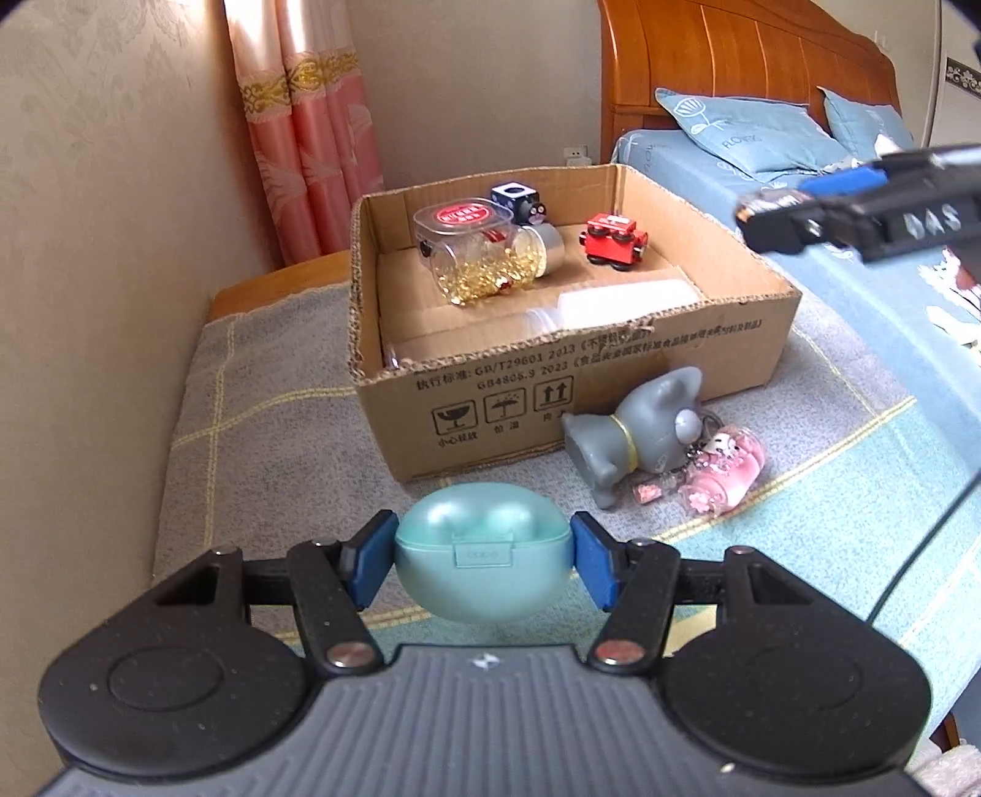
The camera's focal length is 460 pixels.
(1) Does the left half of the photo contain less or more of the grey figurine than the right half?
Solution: Less.
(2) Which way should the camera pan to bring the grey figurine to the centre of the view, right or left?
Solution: Right.
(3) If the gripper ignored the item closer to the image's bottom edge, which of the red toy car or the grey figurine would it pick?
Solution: The red toy car.
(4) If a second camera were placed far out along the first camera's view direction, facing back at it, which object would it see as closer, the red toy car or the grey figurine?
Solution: The red toy car.
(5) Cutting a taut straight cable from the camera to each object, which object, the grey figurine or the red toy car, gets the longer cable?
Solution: The red toy car.
